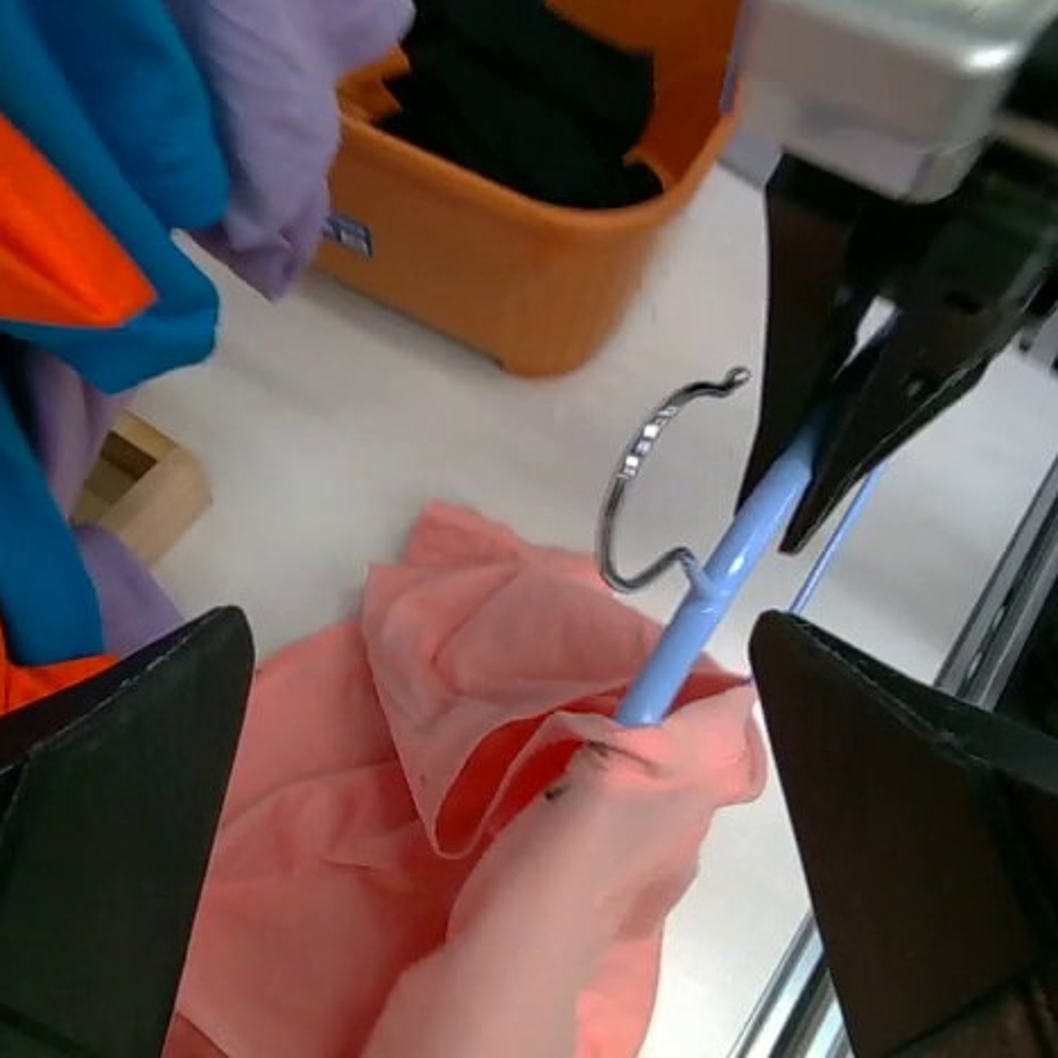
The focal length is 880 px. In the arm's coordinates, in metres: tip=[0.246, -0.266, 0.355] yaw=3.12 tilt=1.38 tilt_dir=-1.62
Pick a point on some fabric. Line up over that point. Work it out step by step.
Fabric: pixel (514, 939)
Spot straight below the gripper: (428, 885)
Offset right in the image ≈ 0.015 m
Offset up in the image ≈ -0.039 m
Image right, in the arm's axes = (cos(yaw), sin(yaw)) = (cos(3.12), sin(3.12)) = (-1.000, 0.022)
Image up, in the arm's axes = (-sin(yaw), cos(yaw)) = (-0.022, -1.000)
Move = offset right × image right + offset up × image up = 0.015 × (-1.000, 0.022) + (-0.039) × (-0.022, -1.000) = (-0.014, 0.039) m
New position = tip + move = (0.246, -0.266) + (-0.014, 0.039) = (0.232, -0.227) m
Length of the move = √((-0.014)² + 0.039²) = 0.041 m
Lined up already (within 0.02 m)? 0.041 ≥ 0.02, so no
